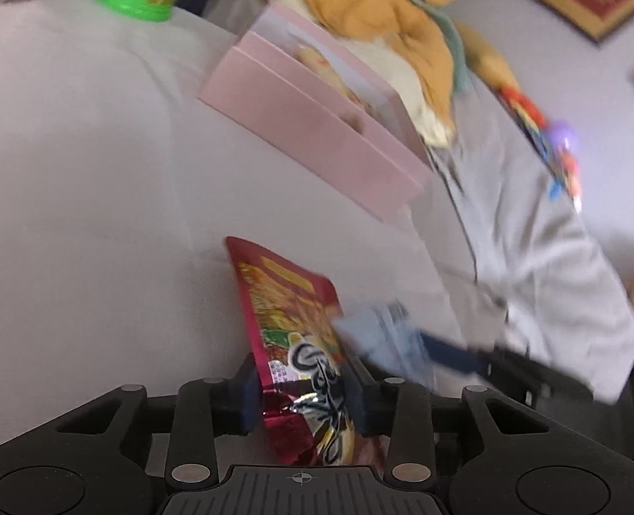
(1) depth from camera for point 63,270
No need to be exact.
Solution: Estimated at 5 inches.
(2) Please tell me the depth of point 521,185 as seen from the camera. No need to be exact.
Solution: The camera is 36 inches from point 521,185.
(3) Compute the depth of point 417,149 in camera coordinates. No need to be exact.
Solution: 14 inches from the camera.
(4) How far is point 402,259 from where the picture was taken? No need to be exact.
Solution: Estimated at 13 inches.
